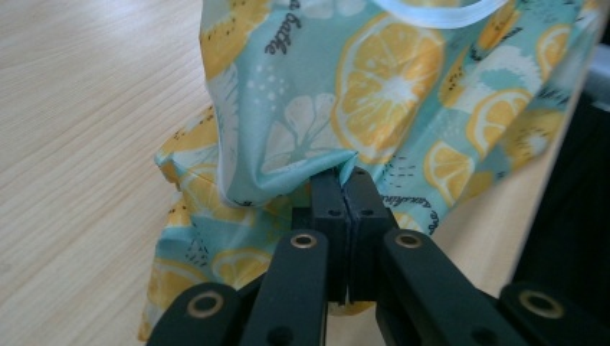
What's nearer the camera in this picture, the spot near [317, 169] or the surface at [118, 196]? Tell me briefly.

I'd say the spot near [317, 169].

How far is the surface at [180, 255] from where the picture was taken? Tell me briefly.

It's about 110 mm away.

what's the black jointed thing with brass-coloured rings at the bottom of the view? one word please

gripper

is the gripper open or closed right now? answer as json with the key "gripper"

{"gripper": "closed"}

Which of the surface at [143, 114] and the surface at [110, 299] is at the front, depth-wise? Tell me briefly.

The surface at [110, 299] is nearer the lens.

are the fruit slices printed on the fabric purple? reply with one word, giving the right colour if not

yellow

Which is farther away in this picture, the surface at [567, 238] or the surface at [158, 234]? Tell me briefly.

The surface at [567, 238] is farther.

